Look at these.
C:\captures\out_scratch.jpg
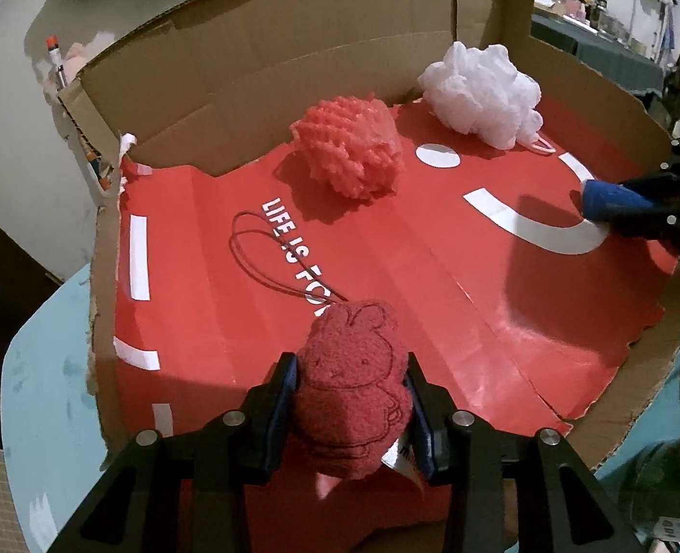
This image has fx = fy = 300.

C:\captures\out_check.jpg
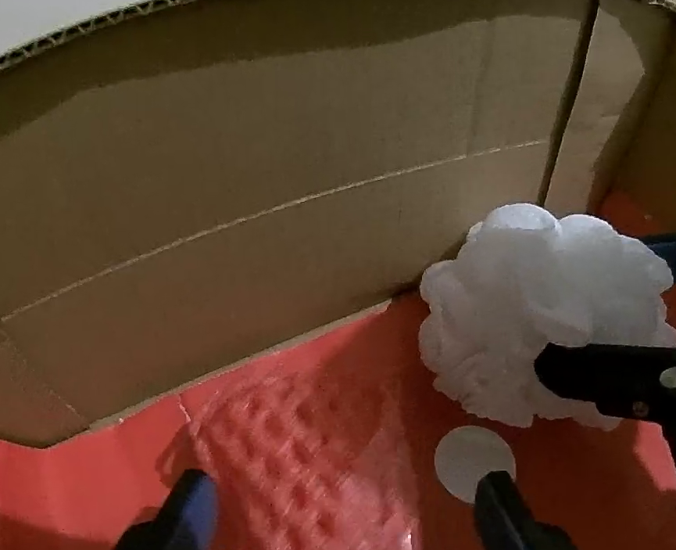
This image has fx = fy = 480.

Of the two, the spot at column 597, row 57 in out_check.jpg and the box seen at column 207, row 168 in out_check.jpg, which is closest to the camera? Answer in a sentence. Between the spot at column 597, row 57 in out_check.jpg and the box seen at column 207, row 168 in out_check.jpg, the one that comes first in depth is the box seen at column 207, row 168 in out_check.jpg.
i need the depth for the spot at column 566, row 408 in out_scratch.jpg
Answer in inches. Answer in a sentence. Looking through the camera, the spot at column 566, row 408 in out_scratch.jpg is about 3.7 inches away.
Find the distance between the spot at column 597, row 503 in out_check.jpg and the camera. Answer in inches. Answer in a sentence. From where the picture was taken, the spot at column 597, row 503 in out_check.jpg is about 5.8 inches away.
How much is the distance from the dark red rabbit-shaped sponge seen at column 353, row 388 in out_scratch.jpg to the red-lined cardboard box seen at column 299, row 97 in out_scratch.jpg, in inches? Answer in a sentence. The Euclidean distance from the dark red rabbit-shaped sponge seen at column 353, row 388 in out_scratch.jpg to the red-lined cardboard box seen at column 299, row 97 in out_scratch.jpg measures 7.9 inches.
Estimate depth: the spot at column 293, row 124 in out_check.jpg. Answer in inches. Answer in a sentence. Measured from the camera, the spot at column 293, row 124 in out_check.jpg is 5.0 inches away.
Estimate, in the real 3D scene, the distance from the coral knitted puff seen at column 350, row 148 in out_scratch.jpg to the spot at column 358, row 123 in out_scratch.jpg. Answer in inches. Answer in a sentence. The segment joining the coral knitted puff seen at column 350, row 148 in out_scratch.jpg and the spot at column 358, row 123 in out_scratch.jpg has a length of 0.7 inches.
